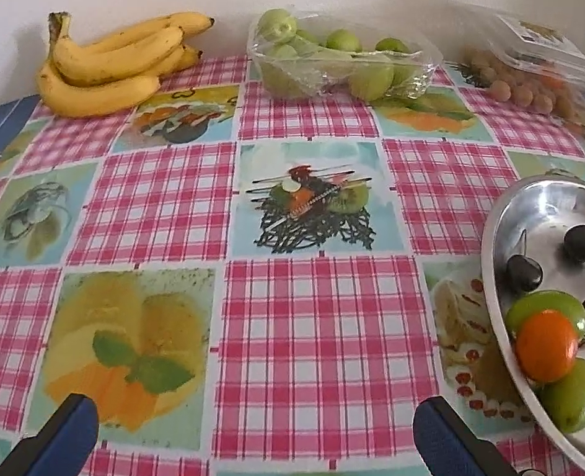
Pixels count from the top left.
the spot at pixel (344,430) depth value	17.2 cm.
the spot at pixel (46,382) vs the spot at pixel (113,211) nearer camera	The spot at pixel (46,382).
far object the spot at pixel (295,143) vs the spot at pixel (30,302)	The spot at pixel (295,143).
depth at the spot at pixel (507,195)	23.1 cm.
